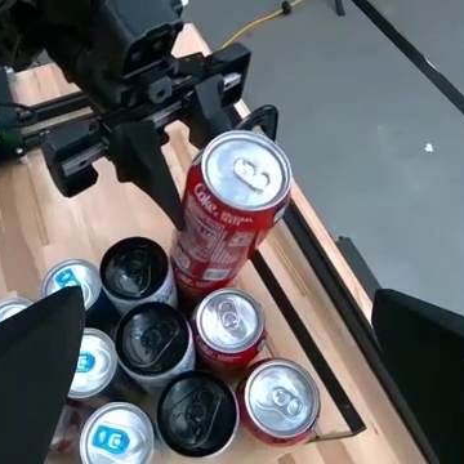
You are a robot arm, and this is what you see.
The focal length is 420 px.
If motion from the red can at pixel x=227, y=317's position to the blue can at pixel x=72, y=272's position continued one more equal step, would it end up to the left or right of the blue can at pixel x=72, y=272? left
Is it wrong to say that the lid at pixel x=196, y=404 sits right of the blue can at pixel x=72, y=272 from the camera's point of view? no
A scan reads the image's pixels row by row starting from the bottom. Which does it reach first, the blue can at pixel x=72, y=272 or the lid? the lid
